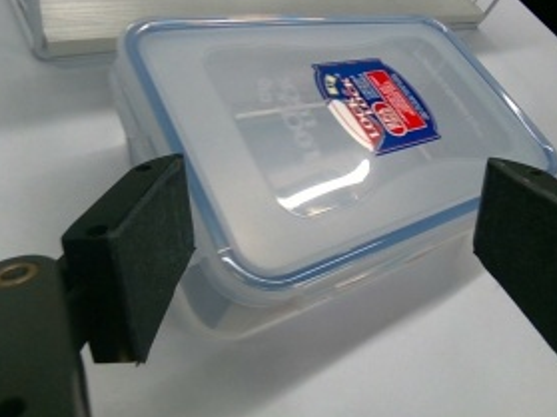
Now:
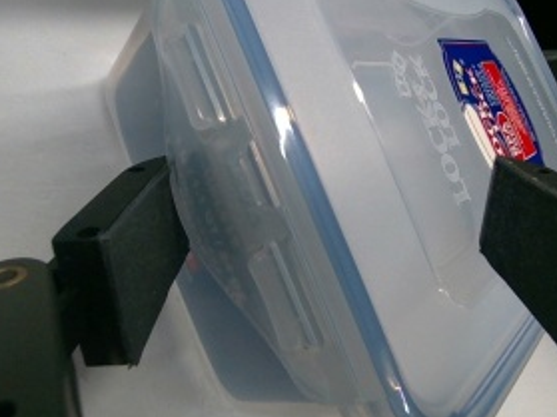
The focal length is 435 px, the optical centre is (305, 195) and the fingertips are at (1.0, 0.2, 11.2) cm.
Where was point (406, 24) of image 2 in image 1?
[281, 61]
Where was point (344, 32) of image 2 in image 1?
[219, 73]
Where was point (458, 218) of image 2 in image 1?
[303, 165]
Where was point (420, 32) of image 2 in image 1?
[294, 64]
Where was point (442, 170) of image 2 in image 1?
[294, 140]
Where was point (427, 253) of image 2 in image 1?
[269, 181]
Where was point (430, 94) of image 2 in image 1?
[292, 98]
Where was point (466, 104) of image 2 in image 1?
[332, 100]
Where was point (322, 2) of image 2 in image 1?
[204, 60]
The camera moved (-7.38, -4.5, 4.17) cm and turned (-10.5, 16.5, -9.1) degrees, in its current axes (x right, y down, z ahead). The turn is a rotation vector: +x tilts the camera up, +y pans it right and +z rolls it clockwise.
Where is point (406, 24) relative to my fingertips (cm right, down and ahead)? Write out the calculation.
In image 1: (281, 61)
Lens distortion: small
Corrected for the turn = (281, 61) rotated by (10.5, -16.5, 9.1) degrees = (175, -57)
Shift in x = 175 - 406 = -231 px
Pixels from centre = 175 - 305 = -130 px
Depth = (focal length * move right - pixels from centre * move ahead) / shift = (435 * (-7.38) - (-130) * 4.17) / (-231) = (-3210.3 - (-542.1)) / (-231) = -2668.2 / (-231) = 11.6 cm
Right of the camera = (x - centre x) * depth / focal length = (406 - 305) * 11.6 / 435 = 2.7 cm
Down from the camera = (y - centre y) * depth / focal length = (24 - 195) * 11.6 / 435 = -4.6 cm
From the fingertips = (right, down, depth) - fingertips = (2.7, -4.6, 11.6) - (1.0, 0.2, 11.2) = (1.7, -4.8, 0.4) cm
If I closed now, would that point be between the fingertips? no
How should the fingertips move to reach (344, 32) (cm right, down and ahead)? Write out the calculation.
In image 1: (219, 73)
Lens distortion: small
Corrected for the turn = (219, 73) rotated by (10.5, -16.5, 9.1) degrees = (96, -64)
Shift in x = 96 - 344 = -248 px
Pixels from centre = 96 - 305 = -209 px
Depth = (focal length * move right - pixels from centre * move ahead) / shift = (435 * (-7.38) - (-209) * 4.17) / (-248) = (-3210.3 - (-871.53)) / (-248) = -2338.77 / (-248) = 9.4 cm
Right of the camera = (x - centre x) * depth / focal length = (344 - 305) * 9.4 / 435 = 0.8 cm
Down from the camera = (y - centre y) * depth / focal length = (32 - 195) * 9.4 / 435 = -3.5 cm
From the fingertips = (right, down, depth) - fingertips = (0.8, -3.5, 9.4) - (1.0, 0.2, 11.2) = (-0.2, -3.7, -1.8) cm
If I closed now, would that point be between the fingertips? no
